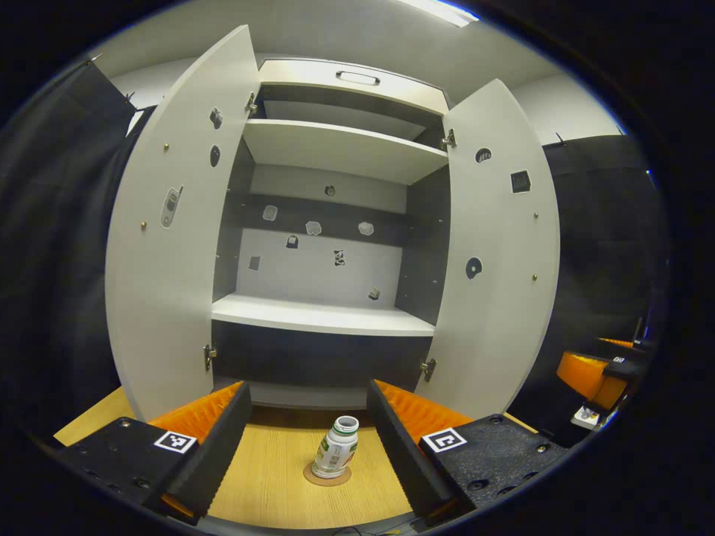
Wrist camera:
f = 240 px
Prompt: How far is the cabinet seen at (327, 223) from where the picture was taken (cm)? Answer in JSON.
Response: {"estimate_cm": 68.4}

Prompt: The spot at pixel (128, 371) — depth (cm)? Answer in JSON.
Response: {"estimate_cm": 11.9}

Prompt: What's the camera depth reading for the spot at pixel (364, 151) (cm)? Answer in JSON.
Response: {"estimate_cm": 52.9}

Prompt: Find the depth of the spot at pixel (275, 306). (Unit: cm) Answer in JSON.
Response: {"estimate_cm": 50.6}

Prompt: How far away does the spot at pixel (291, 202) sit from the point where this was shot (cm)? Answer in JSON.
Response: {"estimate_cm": 65.4}

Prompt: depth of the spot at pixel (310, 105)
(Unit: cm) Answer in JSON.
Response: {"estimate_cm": 51.1}

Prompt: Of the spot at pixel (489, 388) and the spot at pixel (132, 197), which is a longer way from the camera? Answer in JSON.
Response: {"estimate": "spot at pixel (489, 388)"}

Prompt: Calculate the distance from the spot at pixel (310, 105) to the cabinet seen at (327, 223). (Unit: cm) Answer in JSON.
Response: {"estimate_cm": 40.8}

